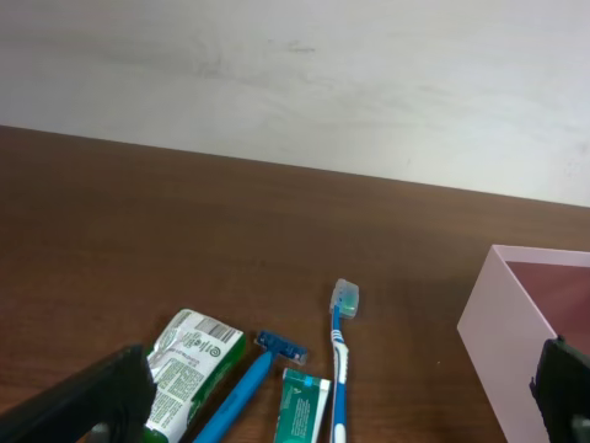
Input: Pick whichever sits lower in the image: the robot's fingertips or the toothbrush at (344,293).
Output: The robot's fingertips
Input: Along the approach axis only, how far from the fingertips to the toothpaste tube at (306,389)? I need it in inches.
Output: Approx. 4.8 inches
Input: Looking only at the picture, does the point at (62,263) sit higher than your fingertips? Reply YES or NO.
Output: YES
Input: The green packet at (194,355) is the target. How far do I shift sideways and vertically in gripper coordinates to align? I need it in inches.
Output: Left 3.8 inches, down 4.6 inches
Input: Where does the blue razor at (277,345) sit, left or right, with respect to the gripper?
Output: Left
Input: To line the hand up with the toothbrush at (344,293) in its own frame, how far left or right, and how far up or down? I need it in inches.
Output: Left 0.1 inches, down 5.7 inches
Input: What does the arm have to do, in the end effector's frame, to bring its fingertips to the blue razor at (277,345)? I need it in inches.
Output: Left 2.1 inches, down 5.6 inches, forward 6.2 inches
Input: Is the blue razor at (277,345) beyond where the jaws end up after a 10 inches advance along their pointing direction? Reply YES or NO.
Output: NO
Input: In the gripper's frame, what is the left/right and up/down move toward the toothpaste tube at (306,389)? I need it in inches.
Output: Left 1.1 inches, down 5.9 inches
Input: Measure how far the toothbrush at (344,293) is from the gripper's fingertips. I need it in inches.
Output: Approx. 10.5 inches
